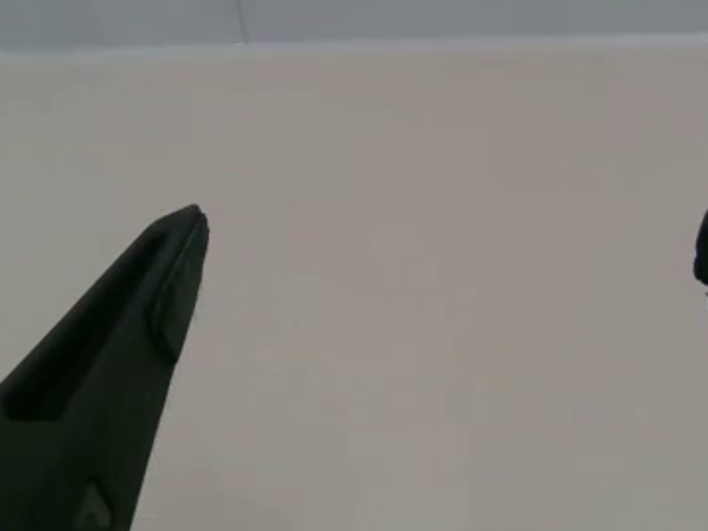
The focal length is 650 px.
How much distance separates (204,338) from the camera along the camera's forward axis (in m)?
0.356

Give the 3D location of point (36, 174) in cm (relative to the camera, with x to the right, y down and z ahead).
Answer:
(-23.5, -6.8, 50.1)

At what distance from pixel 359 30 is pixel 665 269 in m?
0.426

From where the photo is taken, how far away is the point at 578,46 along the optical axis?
624mm

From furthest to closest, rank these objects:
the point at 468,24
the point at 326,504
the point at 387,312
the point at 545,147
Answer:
the point at 468,24 → the point at 545,147 → the point at 387,312 → the point at 326,504

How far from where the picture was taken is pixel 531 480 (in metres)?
0.276

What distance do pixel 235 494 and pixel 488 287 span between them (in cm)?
17.6

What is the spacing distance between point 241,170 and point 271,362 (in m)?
0.196

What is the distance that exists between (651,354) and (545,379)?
61mm

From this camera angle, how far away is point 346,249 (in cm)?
40.6

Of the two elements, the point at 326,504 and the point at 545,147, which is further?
the point at 545,147

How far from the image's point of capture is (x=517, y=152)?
0.482m

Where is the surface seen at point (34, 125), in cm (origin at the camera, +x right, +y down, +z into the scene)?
(-26.8, -11.9, 56.6)

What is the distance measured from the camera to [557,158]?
0.473m

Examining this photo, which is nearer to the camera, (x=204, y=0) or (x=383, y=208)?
(x=383, y=208)

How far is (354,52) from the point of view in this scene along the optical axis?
0.649 meters

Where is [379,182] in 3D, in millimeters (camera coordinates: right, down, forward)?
(19, -59, 463)

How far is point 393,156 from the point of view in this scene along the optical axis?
491mm

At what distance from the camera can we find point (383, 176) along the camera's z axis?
1.542 ft

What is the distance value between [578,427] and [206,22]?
570 mm

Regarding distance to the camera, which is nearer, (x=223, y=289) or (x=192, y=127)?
(x=223, y=289)

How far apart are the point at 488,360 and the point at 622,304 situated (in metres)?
0.090

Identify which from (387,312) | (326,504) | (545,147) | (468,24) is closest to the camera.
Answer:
(326,504)
